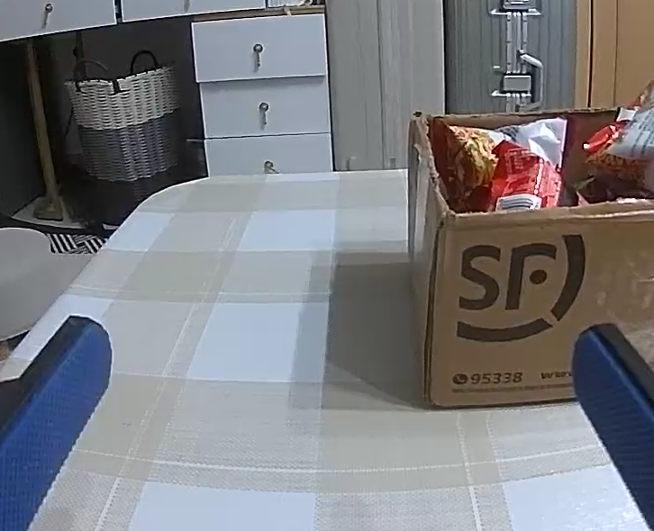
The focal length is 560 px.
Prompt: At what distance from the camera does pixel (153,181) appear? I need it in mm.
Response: approximately 1767 mm

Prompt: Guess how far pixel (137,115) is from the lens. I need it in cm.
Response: approximately 164.9 cm

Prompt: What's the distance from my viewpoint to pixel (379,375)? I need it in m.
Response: approximately 0.294 m

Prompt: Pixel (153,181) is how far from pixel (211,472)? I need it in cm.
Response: approximately 166.0 cm

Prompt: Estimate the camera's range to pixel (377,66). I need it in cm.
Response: approximately 143.4 cm

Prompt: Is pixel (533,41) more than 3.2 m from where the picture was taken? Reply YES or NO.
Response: NO

